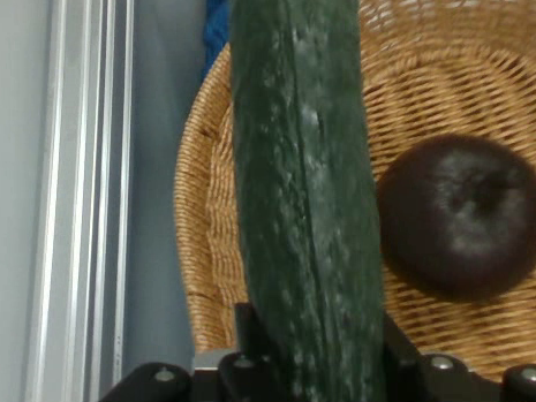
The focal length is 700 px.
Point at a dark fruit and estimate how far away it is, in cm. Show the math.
Location: (463, 214)
Endpoints: (463, 135), (463, 301)
Size in the image = 301 − 135 = 166 px
Real size ≈ 7.9 cm
Distance = focal length × real size / size in the image = 700 × 7.9 / 166 = 33.3 cm
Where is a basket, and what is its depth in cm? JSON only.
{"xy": [213, 206], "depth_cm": 40.4}
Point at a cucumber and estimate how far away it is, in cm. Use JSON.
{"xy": [306, 182], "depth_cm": 14.9}
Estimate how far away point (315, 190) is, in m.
0.149
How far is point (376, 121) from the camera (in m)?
0.416
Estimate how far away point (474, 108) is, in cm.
39.1
